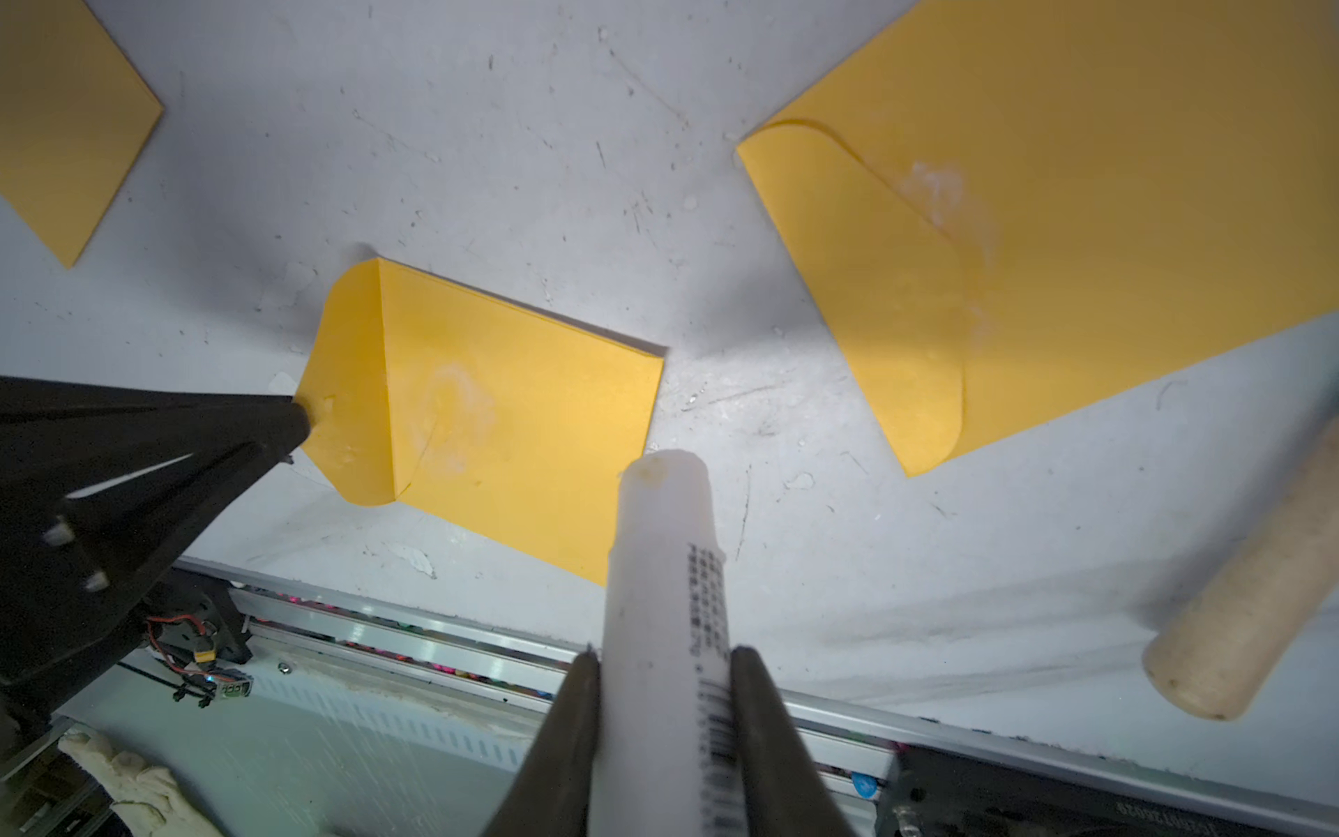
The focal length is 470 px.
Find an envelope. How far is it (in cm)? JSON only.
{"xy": [1048, 190], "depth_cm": 11.6}
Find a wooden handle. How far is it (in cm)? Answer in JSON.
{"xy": [1211, 658], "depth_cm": 13.4}
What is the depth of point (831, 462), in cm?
16.3
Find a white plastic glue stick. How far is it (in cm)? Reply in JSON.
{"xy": [667, 786], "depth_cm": 6.2}
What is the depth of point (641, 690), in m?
0.073
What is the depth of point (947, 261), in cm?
12.7
